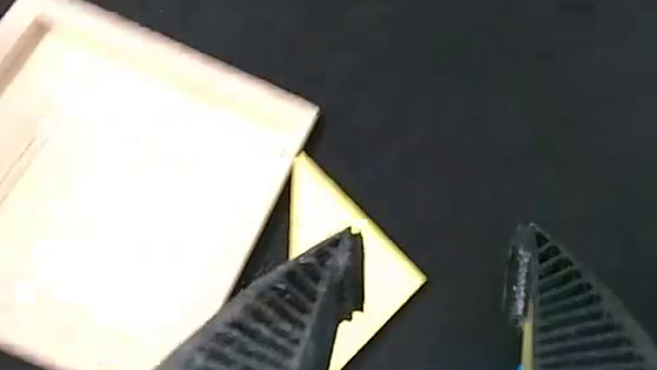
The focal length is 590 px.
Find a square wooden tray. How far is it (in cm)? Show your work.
Pixel: (144, 153)
Endpoints: (26, 358), (169, 39)
Span in pixels = sqrt((169 - 26)**2 + (358 - 39)**2) = 350 px
True span ~ 12.4 cm
Distance = focal length * true span / span in pixels = 590 * 12.4 / 350 = 20.9 cm
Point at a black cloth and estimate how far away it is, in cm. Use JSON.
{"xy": [569, 39], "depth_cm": 27.1}
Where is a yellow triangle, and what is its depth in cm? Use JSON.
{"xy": [323, 209], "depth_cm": 22.7}
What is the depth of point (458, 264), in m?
0.232
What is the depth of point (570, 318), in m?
0.101
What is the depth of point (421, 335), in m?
0.222
